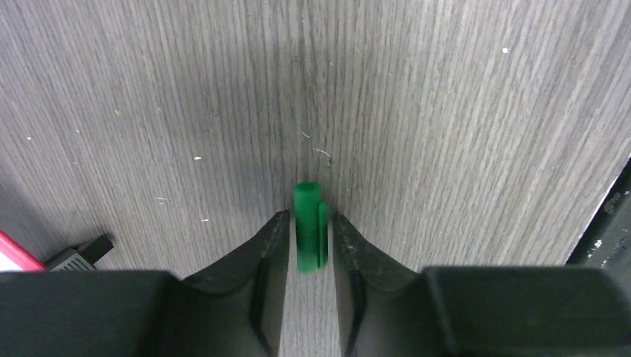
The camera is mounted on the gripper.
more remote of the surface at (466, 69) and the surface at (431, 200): The surface at (431, 200)
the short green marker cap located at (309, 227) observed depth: 0.139 m
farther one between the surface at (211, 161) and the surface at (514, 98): The surface at (211, 161)
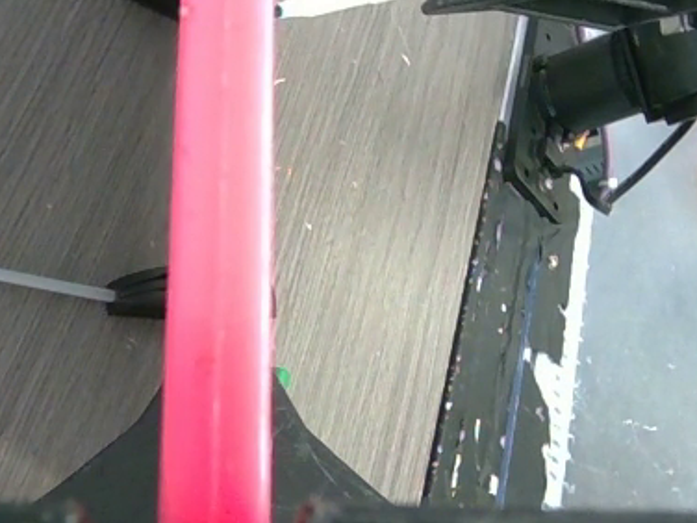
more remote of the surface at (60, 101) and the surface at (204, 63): The surface at (60, 101)
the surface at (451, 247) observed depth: 0.506 m
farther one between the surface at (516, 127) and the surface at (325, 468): The surface at (516, 127)
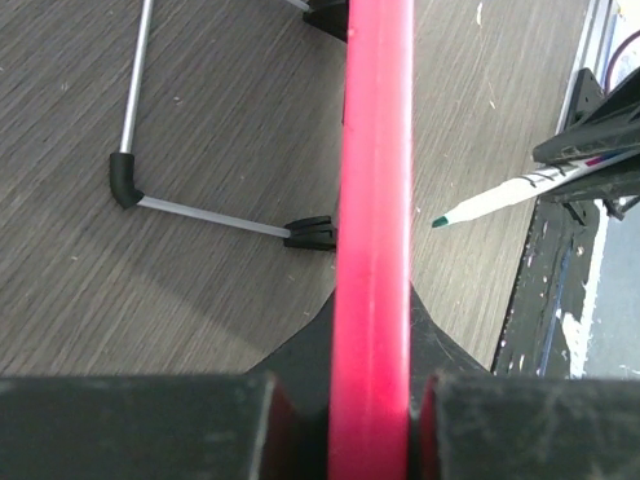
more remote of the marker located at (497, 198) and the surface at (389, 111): The marker located at (497, 198)
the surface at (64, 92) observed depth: 0.262 m
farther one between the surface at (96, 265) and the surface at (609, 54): The surface at (609, 54)
